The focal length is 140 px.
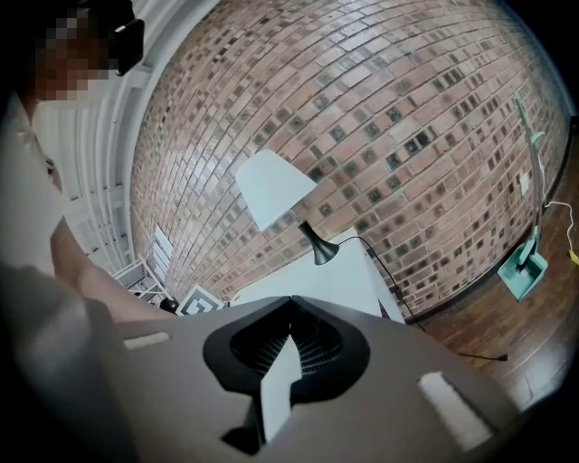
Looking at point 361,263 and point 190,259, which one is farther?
point 190,259

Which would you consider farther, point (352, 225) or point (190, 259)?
point (190, 259)

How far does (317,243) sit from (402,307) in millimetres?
608

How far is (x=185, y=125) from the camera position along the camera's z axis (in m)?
0.517

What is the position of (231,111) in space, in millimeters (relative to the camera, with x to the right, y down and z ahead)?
(-243, -494, 434)

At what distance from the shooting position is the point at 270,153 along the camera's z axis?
331mm

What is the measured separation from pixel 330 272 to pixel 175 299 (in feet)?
8.330

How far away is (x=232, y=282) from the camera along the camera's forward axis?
841 mm

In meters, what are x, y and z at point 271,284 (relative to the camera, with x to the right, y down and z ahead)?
(-0.076, 0.234, 0.556)

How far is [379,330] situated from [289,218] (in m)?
0.499

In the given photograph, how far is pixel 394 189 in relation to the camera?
37.8 centimetres

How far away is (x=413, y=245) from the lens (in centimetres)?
41.5

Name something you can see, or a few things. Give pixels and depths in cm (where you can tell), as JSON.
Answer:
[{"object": "turquoise dustpan", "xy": [524, 267]}, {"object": "table", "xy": [348, 277], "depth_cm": 27.3}, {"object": "lamp", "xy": [280, 195], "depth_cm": 30.5}]

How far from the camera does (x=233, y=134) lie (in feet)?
1.547

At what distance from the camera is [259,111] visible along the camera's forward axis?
41.0 centimetres

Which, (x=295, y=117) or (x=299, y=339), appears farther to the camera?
(x=295, y=117)

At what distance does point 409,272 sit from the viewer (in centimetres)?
45.6

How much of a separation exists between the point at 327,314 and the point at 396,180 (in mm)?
491
